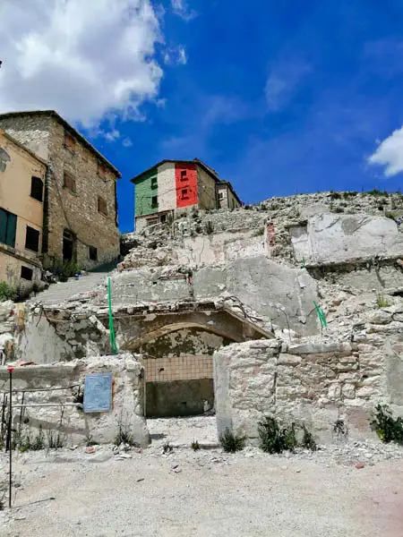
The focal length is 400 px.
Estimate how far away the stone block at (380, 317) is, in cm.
640.2
